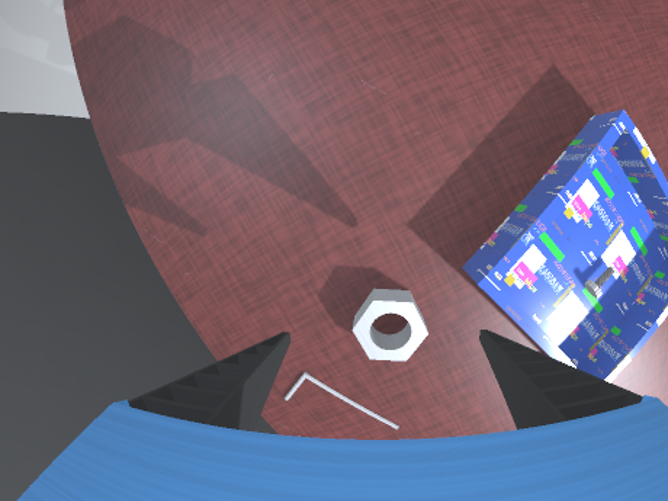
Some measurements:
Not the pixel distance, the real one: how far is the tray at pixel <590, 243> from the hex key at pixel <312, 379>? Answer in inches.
8 in.
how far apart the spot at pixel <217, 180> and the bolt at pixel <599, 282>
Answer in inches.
10 in.
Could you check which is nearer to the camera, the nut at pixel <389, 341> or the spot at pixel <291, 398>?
The nut at pixel <389, 341>.
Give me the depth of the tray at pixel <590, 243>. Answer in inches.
7 in.
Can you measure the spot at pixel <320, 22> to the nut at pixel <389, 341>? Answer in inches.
8 in.
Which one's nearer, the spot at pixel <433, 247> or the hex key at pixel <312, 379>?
The spot at pixel <433, 247>.
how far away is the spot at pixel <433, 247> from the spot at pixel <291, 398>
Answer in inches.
6 in.
